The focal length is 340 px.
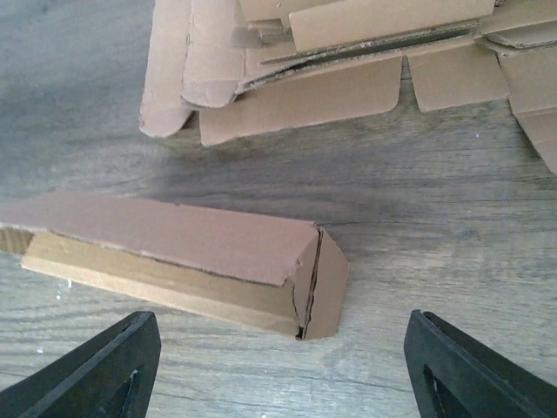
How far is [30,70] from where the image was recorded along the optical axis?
1.353 feet

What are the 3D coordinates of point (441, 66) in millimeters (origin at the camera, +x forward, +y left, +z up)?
(242, -118, 102)

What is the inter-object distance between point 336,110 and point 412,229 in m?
0.101

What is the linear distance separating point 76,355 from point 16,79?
488 mm

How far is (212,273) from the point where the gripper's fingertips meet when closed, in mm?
38

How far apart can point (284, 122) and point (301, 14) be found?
7.4 cm

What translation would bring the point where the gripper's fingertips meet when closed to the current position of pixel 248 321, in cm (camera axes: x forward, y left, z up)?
(5.5, 1.4, -1.5)

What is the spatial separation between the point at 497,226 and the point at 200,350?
8.73 inches

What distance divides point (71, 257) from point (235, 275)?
122 mm

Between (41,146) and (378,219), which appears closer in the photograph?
(378,219)

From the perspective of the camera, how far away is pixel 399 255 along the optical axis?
0.226m

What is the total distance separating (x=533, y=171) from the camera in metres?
0.213

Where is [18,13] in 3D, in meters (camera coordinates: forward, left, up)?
(0.453, 0.347, 0.263)

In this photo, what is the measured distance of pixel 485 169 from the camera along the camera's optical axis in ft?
0.730

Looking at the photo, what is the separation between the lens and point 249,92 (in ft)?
0.953

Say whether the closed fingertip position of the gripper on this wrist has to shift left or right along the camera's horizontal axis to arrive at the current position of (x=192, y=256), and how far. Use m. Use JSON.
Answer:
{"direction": "left", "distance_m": 0.034}

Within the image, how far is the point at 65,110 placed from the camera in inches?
14.67

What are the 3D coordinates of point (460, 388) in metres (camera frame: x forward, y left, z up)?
(0.067, -0.037, -0.036)

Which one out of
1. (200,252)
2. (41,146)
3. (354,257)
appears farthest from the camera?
(41,146)

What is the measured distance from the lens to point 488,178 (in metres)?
0.220

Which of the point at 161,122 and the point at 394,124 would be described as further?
the point at 161,122

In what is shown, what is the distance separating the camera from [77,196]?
0.205 meters

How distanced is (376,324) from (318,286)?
0.084m

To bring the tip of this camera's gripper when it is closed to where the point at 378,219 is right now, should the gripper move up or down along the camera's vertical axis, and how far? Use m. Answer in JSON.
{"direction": "up", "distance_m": 0.027}

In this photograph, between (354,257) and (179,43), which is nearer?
(354,257)

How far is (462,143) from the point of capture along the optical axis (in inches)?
9.10

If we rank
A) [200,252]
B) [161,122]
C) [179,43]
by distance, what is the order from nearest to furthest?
[200,252] → [161,122] → [179,43]
